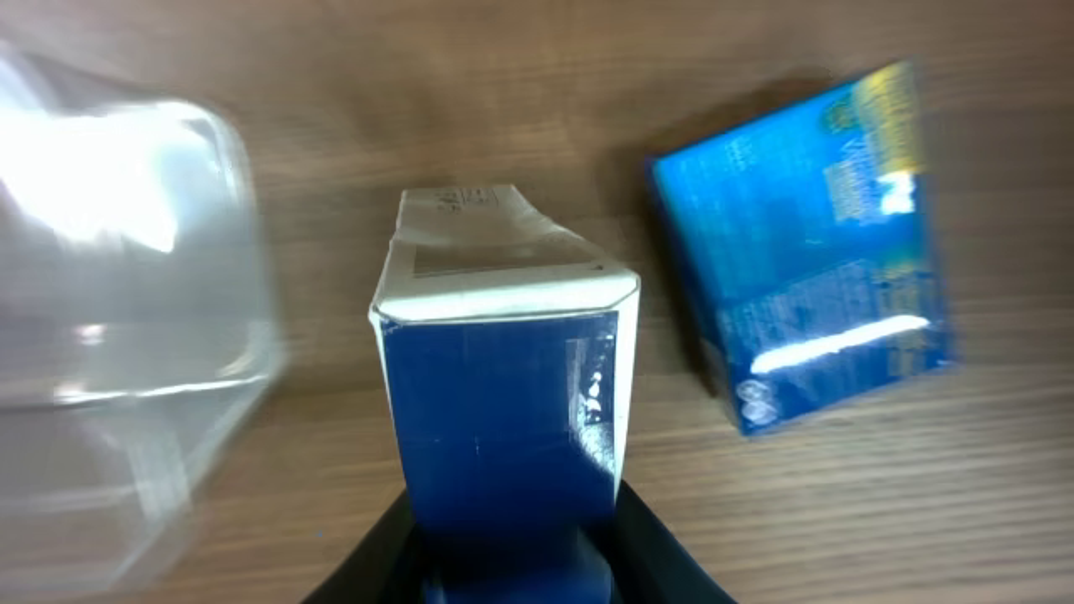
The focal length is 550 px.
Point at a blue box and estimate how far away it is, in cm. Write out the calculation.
Location: (789, 195)
Edges: (689, 296), (922, 213)
Apparent size = √((922 − 689)² + (296 − 213)²) = 247 px
True size ≈ 8.3 cm
Depth = focal length × true size / apparent size = 550 × 8.3 / 247 = 18.5 cm
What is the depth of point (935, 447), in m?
0.250
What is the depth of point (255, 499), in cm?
24.6
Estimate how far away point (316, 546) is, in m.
0.254
